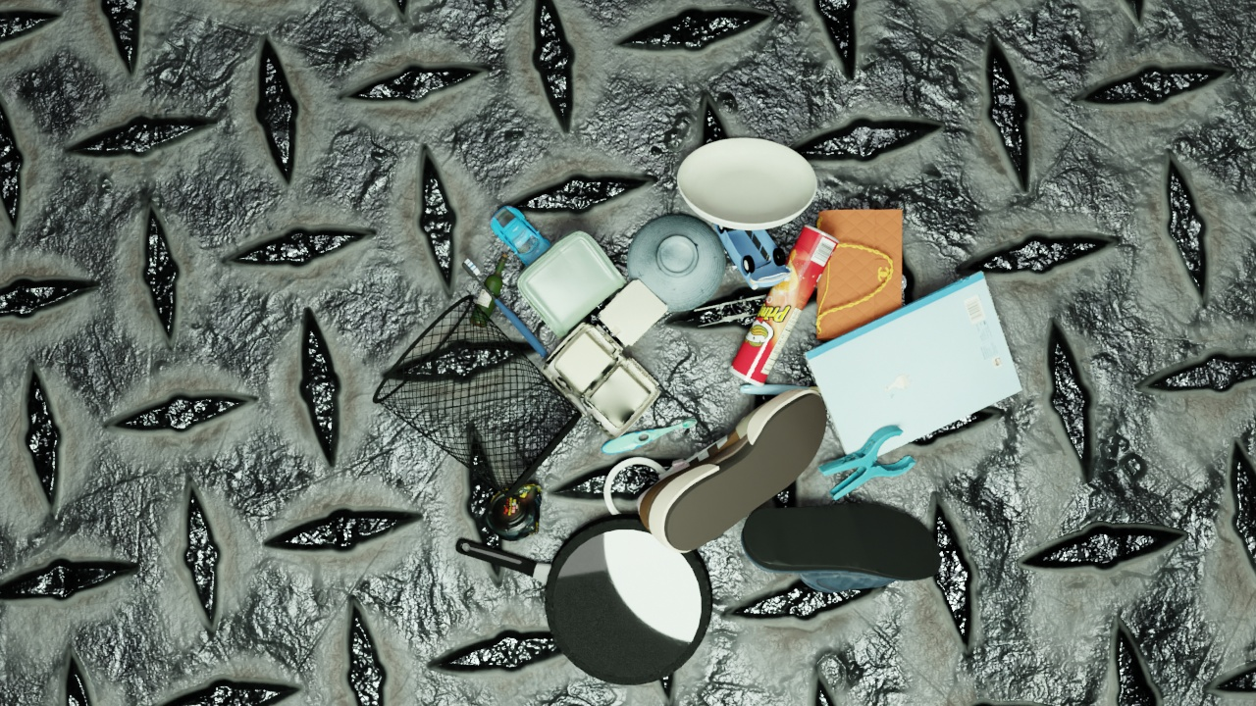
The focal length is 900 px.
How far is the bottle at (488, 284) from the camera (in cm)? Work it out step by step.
Edges: (503, 252), (478, 325)
Actual span across the line of sight ~ 10.6 cm
Span in pixels = sqrt((503 - 478)**2 + (325 - 252)**2) = 77 px
Depth = focal length * actual span / span in pixels = 900 * 10.6 / 77 = 123.9 cm
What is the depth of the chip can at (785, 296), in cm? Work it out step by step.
Edges: (824, 231), (744, 382)
Actual span across the line of sight ~ 22.4 cm
Span in pixels = sqrt((824 - 744)**2 + (382 - 231)**2) = 171 px
Depth = focal length * actual span / span in pixels = 900 * 22.4 / 171 = 117.9 cm
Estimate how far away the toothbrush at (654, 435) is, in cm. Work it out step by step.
Edges: (601, 449), (694, 425)
Actual span across the line of sight ~ 13.1 cm
Span in pixels = sqrt((694 - 601)**2 + (449 - 425)**2) = 96 px
Depth = focal length * actual span / span in pixels = 900 * 13.1 / 96 = 122.8 cm
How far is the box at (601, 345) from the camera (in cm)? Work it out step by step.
Edges: (667, 306), (574, 404)
Actual span across the line of sight ~ 18.1 cm
Span in pixels = sqrt((667 - 574)**2 + (404 - 306)**2) = 135 px
Depth = focal length * actual span / span in pixels = 900 * 18.1 / 135 = 120.7 cm
